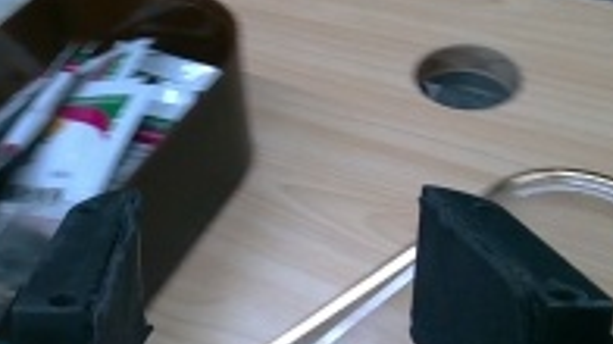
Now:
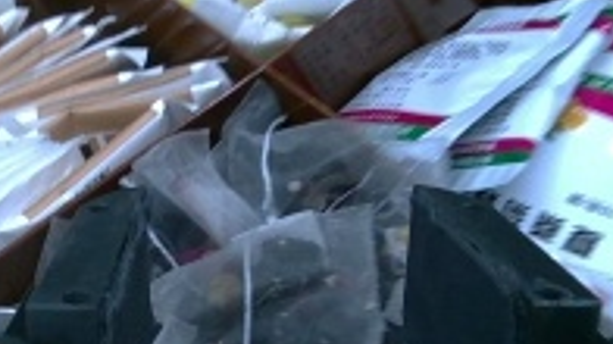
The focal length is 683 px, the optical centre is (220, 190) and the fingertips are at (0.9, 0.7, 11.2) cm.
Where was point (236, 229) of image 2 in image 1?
out of view
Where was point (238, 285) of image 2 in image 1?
out of view
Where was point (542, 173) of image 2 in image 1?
[36, 164]
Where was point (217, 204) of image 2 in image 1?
out of view
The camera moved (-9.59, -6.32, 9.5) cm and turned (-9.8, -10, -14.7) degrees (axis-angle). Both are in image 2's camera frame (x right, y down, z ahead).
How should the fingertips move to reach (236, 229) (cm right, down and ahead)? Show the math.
Same point in image 1: out of view, so can't triangulate
Estimated depth ≈ 15.5 cm
Right of the camera = (x − centre x) × depth / focal length = (236 − 220) × 15.5 / 683 = 0.4 cm
Down from the camera = (y − centre y) × depth / focal length = (229 − 190) × 15.5 / 683 = 0.9 cm
Offset = (right, down, depth) − fingertips = (0.4, 0.9, 15.5) − (0.9, 0.7, 11.2) = (-0.5, 0.2, 4.3) cm
Would the fingertips close on that exact spot? no
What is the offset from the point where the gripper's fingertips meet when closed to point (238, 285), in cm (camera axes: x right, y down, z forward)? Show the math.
Same point in image 1: out of view, so can't triangulate
Estimated depth ≈ 14.7 cm
Right of the camera = (x − centre x) × depth / focal length = (238 − 220) × 14.7 / 683 = 0.4 cm
Down from the camera = (y − centre y) × depth / focal length = (285 − 190) × 14.7 / 683 = 2.0 cm
Offset = (right, down, depth) − fingertips = (0.4, 2.0, 14.7) − (0.9, 0.7, 11.2) = (-0.5, 1.3, 3.5) cm
Would the fingertips close on that exact spot? no
